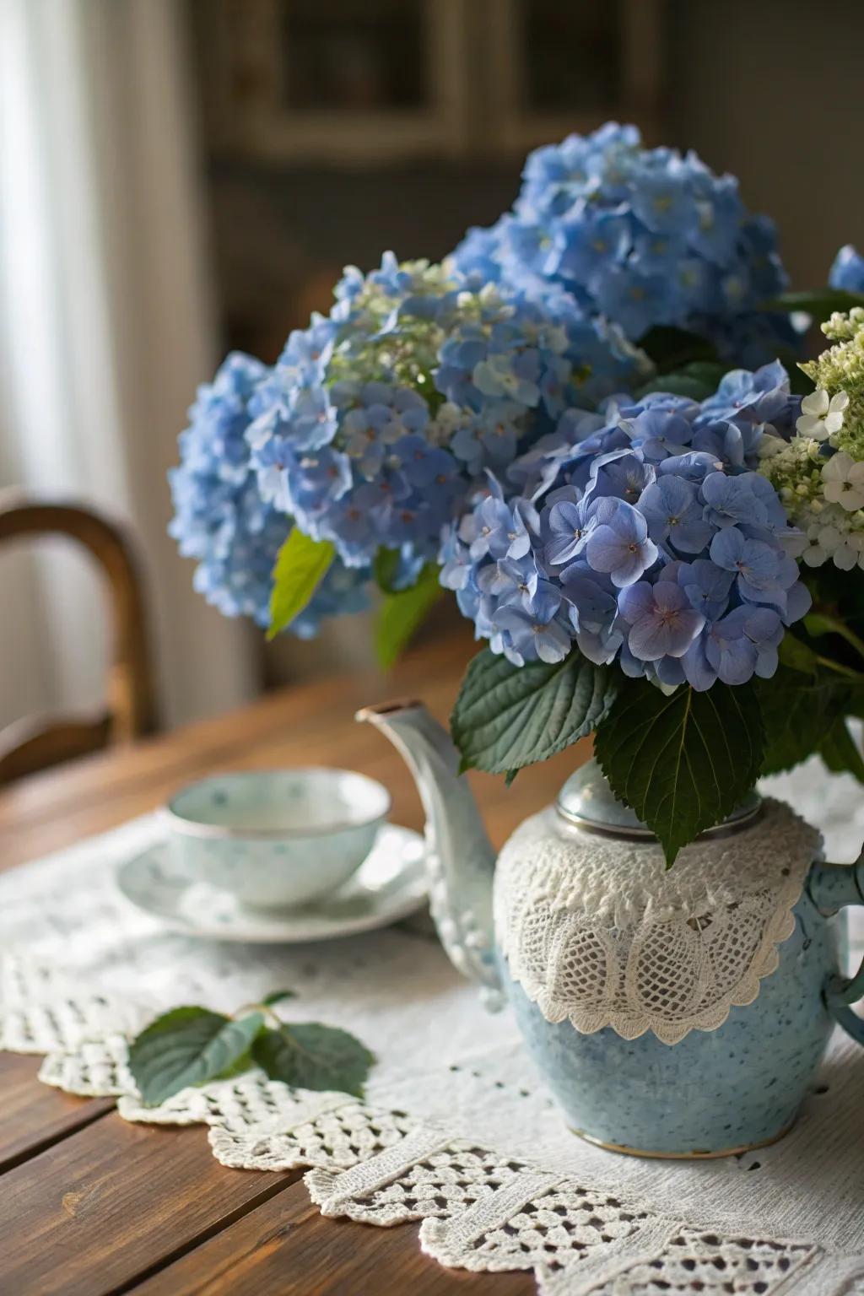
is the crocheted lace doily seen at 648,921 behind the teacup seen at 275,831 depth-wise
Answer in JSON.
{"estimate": false}

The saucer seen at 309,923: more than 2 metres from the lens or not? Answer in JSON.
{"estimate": false}

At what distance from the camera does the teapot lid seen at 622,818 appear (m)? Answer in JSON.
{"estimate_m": 0.820}

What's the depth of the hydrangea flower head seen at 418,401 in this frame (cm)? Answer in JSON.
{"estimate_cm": 84.3}

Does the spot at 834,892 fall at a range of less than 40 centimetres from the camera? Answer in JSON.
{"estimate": false}

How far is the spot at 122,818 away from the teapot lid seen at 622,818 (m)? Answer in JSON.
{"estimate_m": 0.501}

